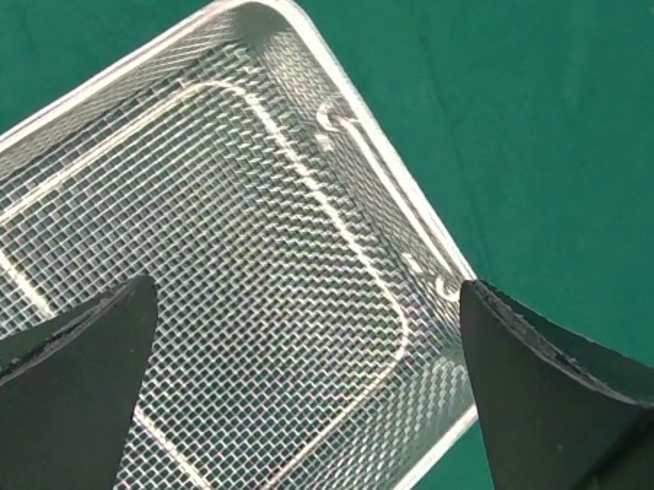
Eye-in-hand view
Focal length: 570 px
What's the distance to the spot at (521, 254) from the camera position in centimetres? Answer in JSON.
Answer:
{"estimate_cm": 40.3}
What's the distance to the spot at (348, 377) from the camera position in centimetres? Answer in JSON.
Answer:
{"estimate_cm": 35.5}
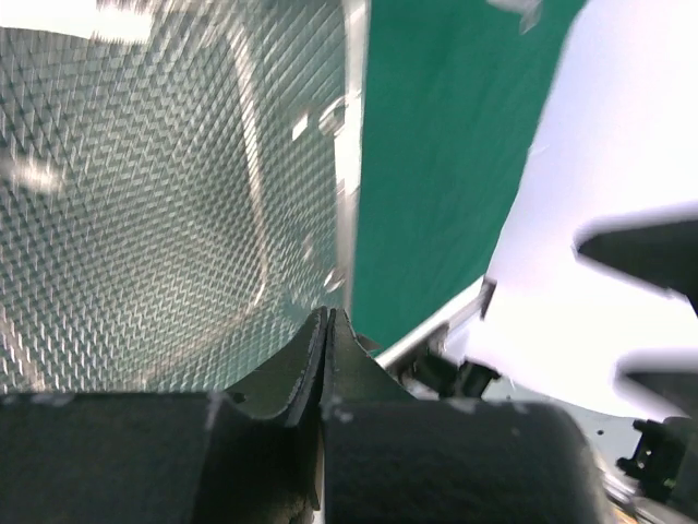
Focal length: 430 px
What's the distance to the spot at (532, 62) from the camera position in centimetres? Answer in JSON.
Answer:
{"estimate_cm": 58.9}
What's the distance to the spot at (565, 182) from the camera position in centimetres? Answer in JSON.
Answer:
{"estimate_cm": 77.5}
